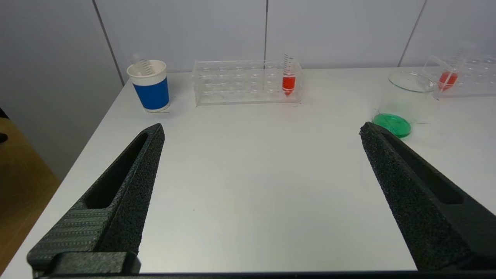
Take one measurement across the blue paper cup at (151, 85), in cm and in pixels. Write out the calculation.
Physical size ≈ 6.5 cm
Opposite edges: (135, 90), (166, 82)
Size in the image = sqrt((166 - 135)^2 + (90 - 82)^2) = 32 px
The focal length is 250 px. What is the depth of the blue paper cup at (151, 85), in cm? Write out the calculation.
Distance = focal length * physical size / size in the image = 250 * 6.5 / 32 = 50.8 cm
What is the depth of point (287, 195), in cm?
37.8
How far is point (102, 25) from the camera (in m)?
0.62
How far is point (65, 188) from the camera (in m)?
0.39
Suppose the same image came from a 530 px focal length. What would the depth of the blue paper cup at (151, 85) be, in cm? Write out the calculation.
Distance = focal length * physical size / size in the image = 530 * 6.5 / 32 = 107.7 cm
